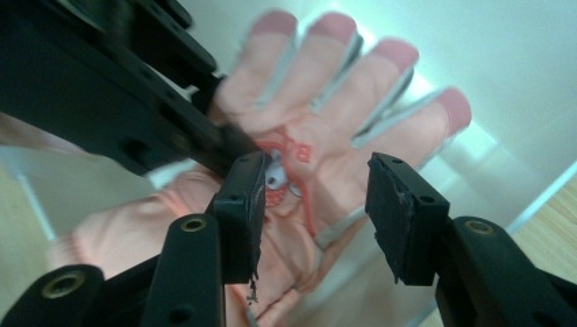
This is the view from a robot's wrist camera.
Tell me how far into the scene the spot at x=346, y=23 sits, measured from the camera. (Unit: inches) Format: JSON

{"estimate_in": 5.8}

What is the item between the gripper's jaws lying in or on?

It is lying in what looks like a pale, shallow tray or box.

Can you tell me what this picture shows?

A black robotic gripper is positioned over a pink glove with grey between the fingers and a red printed design, lying on a pale surface with light wood-like areas at the edges.

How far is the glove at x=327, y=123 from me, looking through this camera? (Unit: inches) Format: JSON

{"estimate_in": 5.3}

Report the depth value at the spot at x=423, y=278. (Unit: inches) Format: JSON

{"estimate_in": 3.0}

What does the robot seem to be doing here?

It seems to be reaching down to pick something up with its black gripper.

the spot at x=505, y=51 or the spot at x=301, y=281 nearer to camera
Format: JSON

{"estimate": "spot at x=301, y=281"}

